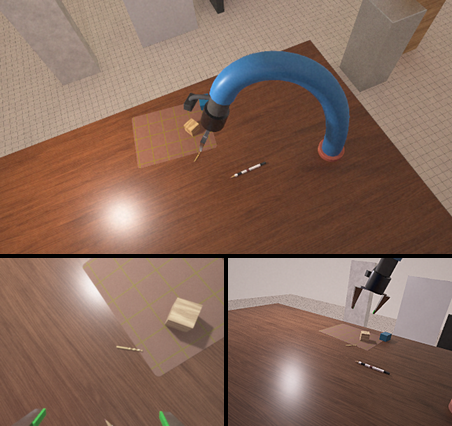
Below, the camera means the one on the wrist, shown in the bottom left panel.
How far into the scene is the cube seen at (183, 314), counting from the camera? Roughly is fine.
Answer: It's 25 centimeters away.
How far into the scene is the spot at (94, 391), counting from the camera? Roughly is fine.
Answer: It's 31 centimeters away.
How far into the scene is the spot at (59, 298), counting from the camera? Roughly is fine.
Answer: It's 35 centimeters away.
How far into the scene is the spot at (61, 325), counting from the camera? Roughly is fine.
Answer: It's 34 centimeters away.
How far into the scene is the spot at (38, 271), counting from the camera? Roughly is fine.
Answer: It's 37 centimeters away.
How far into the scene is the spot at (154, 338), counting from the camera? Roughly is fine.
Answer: It's 29 centimeters away.
